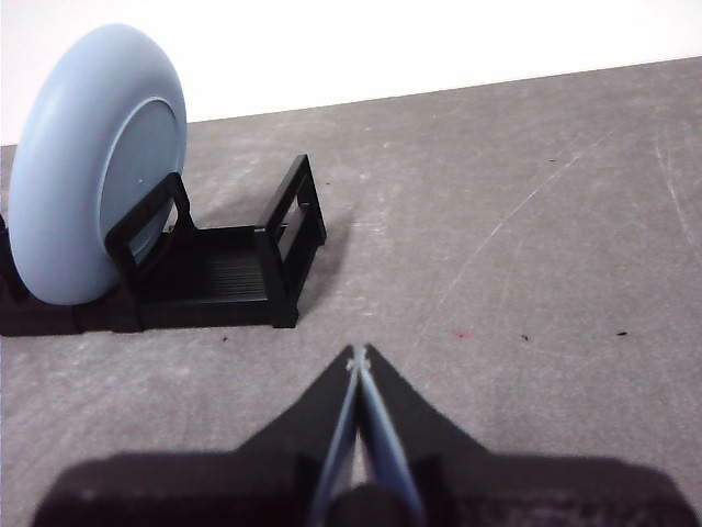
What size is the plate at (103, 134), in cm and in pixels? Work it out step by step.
Actual size ≈ 17.2 cm
Opposite edges: (23, 281), (159, 47)
Apparent size = √((159 − 23)² + (281 − 47)²) = 271 px
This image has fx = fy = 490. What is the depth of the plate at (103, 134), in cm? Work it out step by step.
Depth = focal length × actual size / apparent size = 490 × 17.2 / 271 = 31.1 cm
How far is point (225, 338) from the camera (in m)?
0.338
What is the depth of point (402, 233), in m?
0.413
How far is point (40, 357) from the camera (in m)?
0.352
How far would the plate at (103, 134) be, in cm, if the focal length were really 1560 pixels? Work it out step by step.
Depth = focal length × actual size / apparent size = 1560 × 17.2 / 271 = 99.0 cm
